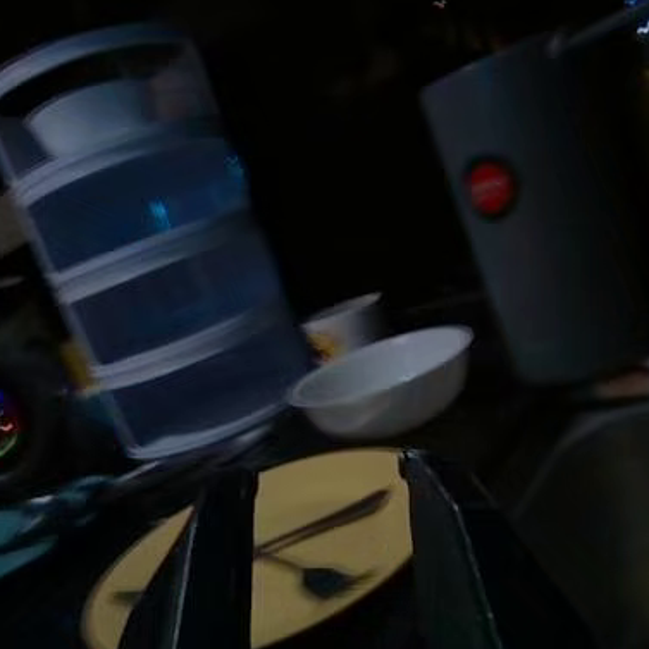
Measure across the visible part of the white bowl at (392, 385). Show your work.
Actual size ~ 13.2 cm
Edge pixels: (310, 419), (466, 356)
Apparent size = sqrt((466 - 310)**2 + (419 - 356)**2) = 168 px
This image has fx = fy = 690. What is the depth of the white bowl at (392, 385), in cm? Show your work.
Depth = focal length * actual size / apparent size = 690 * 13.2 / 168 = 54.2 cm
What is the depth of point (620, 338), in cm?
50.1
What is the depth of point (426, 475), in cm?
9.7
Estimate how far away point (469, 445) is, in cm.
48.2
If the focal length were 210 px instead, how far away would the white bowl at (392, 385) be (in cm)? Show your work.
Depth = focal length * actual size / apparent size = 210 * 13.2 / 168 = 16.5 cm
